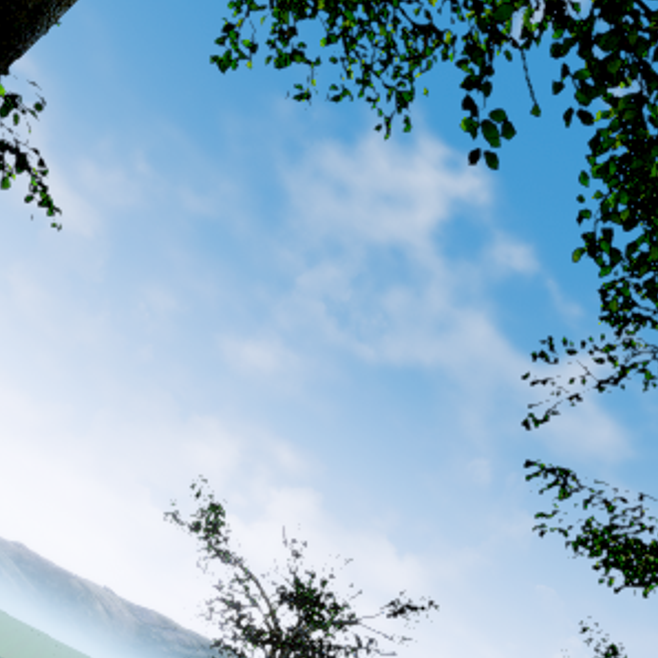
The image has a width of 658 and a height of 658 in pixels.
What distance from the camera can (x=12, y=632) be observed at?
77.7 meters

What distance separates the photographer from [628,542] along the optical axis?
12.6 metres

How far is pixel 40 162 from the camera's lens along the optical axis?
750 cm

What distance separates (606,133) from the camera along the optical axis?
8775 mm
